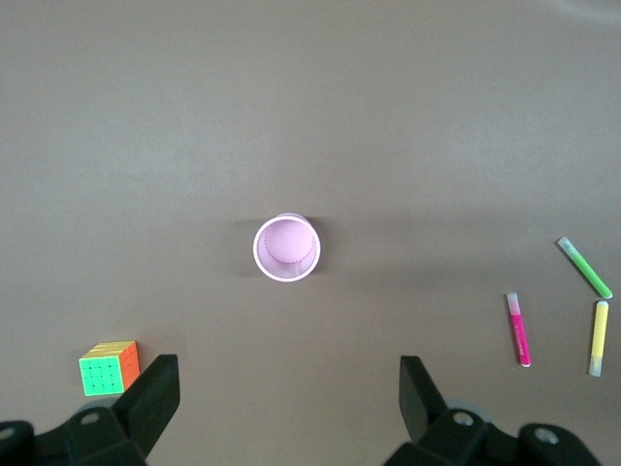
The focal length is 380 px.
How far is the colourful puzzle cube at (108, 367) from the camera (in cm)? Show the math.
True span ≈ 7.8 cm
Opposite edges: (106, 343), (112, 393)
Span in the image = √((112 − 106)² + (393 − 343)²) = 50 px
Distance = focal length × true span / span in the image = 380 × 7.8 / 50 = 59.3 cm
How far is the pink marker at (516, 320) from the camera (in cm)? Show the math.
True span ≈ 12.9 cm
Opposite edges: (511, 293), (526, 366)
Span in the image = √((526 − 511)² + (366 − 293)²) = 75 px
Distance = focal length × true span / span in the image = 380 × 12.9 / 75 = 65.4 cm
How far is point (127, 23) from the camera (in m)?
0.555
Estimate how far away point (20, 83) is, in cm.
56.1
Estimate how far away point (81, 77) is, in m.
0.562
